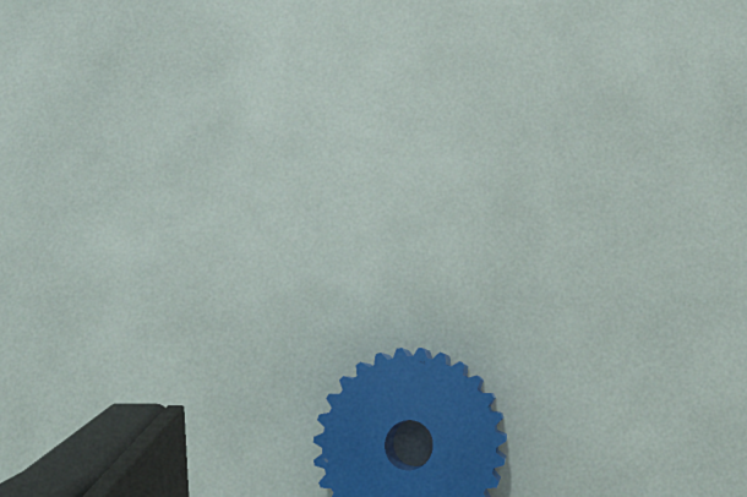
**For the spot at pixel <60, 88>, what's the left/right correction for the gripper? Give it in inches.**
4.0 in left

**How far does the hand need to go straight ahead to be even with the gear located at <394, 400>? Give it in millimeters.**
57 mm

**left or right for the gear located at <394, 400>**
left

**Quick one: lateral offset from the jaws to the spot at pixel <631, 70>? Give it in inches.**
1.2 in right

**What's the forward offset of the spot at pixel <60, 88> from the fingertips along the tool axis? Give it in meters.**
0.097 m

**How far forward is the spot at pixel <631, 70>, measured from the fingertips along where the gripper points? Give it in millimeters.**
94 mm

